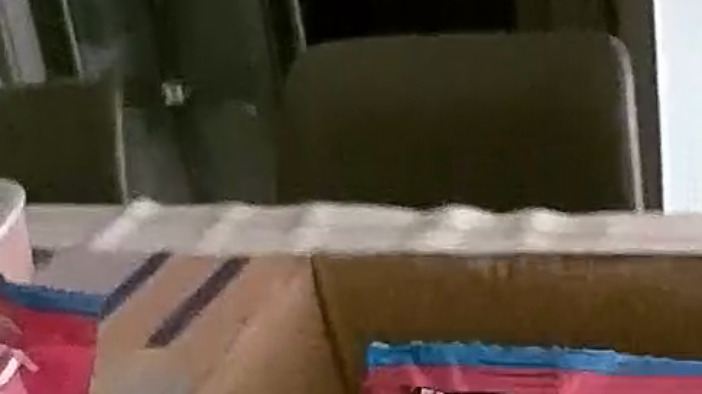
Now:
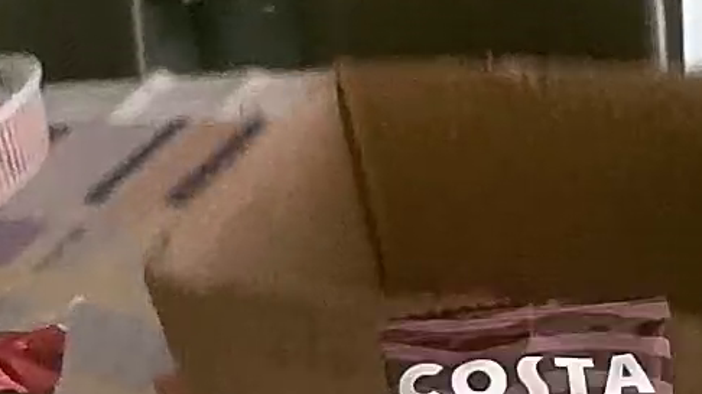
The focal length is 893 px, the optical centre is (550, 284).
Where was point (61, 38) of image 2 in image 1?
[45, 157]
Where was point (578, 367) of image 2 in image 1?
moved
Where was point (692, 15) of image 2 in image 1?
[669, 124]
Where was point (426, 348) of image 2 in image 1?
moved
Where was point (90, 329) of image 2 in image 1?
out of view
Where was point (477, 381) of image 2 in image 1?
moved
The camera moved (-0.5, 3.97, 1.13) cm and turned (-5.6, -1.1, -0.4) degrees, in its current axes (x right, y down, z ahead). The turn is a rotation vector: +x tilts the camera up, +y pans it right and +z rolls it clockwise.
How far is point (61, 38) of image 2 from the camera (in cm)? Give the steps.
Same point in image 1: (45, 157)
Lens distortion: too large to triangulate
Estimated depth: about 89.5 cm
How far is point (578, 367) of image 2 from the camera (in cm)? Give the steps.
Same point in image 1: it moved, so can't triangulate
Estimated depth: about 12.7 cm
